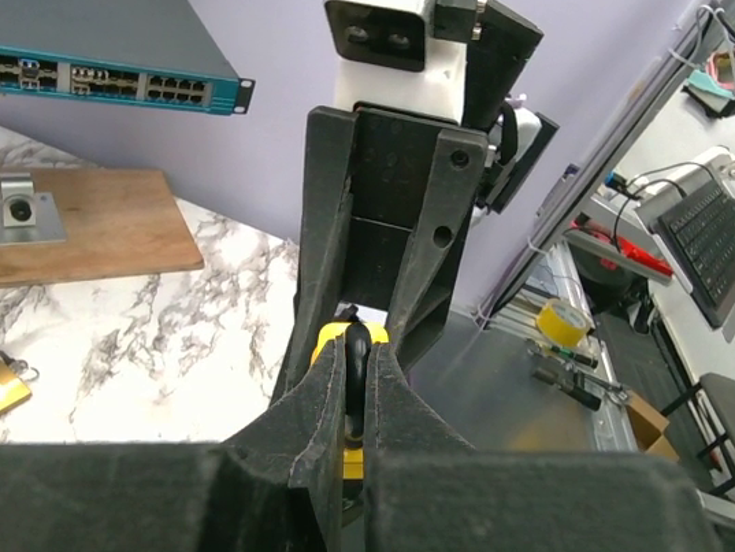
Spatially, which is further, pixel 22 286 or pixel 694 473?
pixel 694 473

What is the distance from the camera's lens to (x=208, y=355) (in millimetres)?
699

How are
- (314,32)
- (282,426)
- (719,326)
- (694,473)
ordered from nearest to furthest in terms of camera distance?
(282,426), (719,326), (314,32), (694,473)

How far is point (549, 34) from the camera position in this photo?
706 mm

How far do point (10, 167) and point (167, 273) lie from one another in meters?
0.285

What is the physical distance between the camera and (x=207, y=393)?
0.658 metres

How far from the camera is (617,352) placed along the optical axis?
2605mm

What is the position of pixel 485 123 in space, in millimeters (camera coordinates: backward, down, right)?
(-303, -86, 67)

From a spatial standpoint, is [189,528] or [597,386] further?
[597,386]

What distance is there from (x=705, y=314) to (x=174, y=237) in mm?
721

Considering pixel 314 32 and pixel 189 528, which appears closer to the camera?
pixel 189 528

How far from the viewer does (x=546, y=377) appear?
36.40 inches

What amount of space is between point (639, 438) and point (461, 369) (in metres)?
0.728

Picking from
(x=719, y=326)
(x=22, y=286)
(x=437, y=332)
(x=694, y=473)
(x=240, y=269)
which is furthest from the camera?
(x=694, y=473)

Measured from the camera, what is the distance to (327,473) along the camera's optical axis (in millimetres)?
63

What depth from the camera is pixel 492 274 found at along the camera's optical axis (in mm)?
949

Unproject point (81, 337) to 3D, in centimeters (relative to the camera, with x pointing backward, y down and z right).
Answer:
(-64.6, 7.4, -34.2)

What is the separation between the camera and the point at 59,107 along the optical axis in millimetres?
849

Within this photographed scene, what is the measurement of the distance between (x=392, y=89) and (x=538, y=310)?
923 millimetres

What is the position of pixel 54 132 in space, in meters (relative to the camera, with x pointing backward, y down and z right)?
(-0.868, -0.229, -0.500)

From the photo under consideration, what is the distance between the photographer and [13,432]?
541 millimetres

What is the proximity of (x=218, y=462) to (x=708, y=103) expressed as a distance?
13.146ft

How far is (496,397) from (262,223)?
493mm
